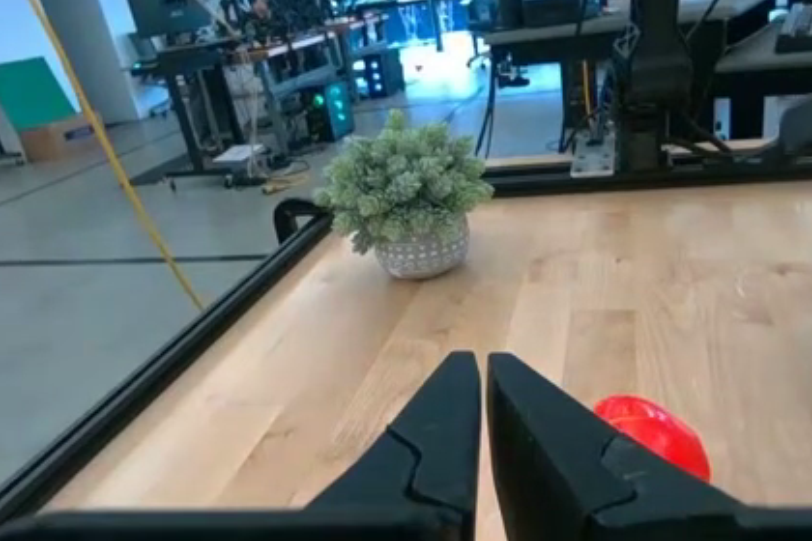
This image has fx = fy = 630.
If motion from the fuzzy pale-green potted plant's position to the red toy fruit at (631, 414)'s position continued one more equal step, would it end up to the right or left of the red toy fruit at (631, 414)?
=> right
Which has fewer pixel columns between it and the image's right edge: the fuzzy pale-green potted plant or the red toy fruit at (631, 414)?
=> the red toy fruit
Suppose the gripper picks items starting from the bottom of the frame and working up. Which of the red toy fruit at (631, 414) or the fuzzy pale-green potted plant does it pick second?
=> the fuzzy pale-green potted plant
